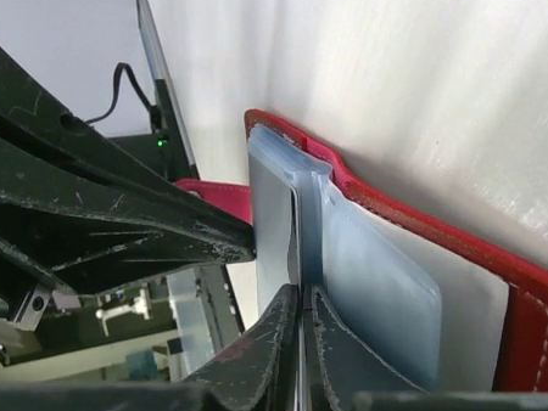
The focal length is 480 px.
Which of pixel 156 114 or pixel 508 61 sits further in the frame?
pixel 156 114

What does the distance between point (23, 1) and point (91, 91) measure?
0.153 meters

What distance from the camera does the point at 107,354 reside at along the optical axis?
432.5 cm

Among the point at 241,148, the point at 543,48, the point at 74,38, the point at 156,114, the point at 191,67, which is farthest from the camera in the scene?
the point at 74,38

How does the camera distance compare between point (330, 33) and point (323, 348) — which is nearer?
point (323, 348)

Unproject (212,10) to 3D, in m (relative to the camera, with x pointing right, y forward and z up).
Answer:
(-0.032, 0.261, 0.104)

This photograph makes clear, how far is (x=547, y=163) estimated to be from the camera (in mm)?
67

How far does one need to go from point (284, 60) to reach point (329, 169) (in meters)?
0.056

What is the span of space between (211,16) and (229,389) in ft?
0.776

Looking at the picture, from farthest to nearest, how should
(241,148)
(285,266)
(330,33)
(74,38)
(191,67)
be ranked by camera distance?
(74,38), (191,67), (241,148), (285,266), (330,33)

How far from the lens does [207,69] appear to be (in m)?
0.301

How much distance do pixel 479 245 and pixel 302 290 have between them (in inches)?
2.54

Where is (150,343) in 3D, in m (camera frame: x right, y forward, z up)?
(-1.075, 4.206, -1.211)

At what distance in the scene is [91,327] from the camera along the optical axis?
409.2 cm

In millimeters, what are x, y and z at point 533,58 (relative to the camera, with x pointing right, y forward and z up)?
(38, 67, 21)

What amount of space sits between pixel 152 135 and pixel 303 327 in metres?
0.398

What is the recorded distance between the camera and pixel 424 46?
0.300 feet

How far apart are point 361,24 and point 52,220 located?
0.140 meters

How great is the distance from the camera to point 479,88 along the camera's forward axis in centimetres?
7.9

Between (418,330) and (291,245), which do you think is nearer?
(418,330)

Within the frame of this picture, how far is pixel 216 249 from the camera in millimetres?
192

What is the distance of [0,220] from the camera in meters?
0.174

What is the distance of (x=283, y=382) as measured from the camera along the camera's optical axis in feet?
0.245
